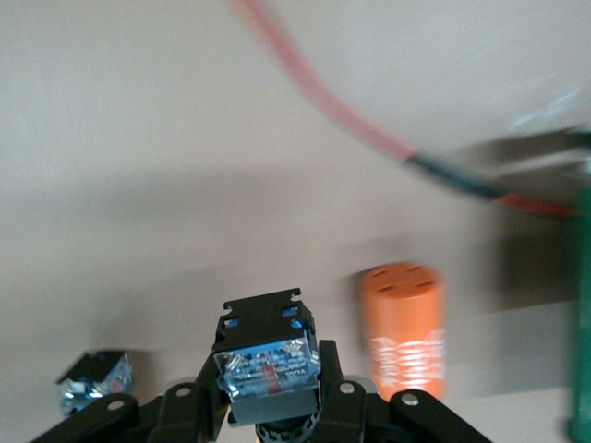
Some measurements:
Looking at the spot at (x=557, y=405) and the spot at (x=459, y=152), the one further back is the spot at (x=557, y=405).
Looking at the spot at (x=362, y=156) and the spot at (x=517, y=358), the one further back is the spot at (x=517, y=358).
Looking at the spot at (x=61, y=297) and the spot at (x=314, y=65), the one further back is the spot at (x=61, y=297).
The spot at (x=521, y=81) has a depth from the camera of 7.9 inches.
